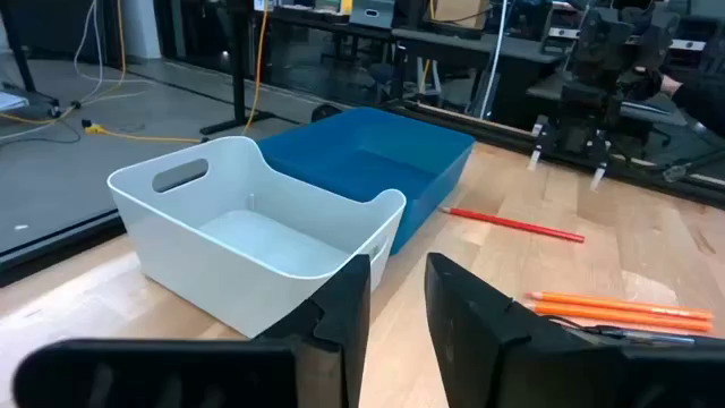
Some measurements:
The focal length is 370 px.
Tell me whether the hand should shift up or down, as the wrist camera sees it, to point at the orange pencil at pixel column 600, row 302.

down

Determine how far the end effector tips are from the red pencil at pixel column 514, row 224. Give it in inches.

15 inches

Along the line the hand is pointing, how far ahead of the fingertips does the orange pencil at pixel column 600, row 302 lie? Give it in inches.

7 inches

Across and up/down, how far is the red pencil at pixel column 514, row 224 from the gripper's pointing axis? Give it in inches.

right by 7 inches / down by 4 inches

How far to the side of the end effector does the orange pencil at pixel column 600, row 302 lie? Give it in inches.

right by 8 inches

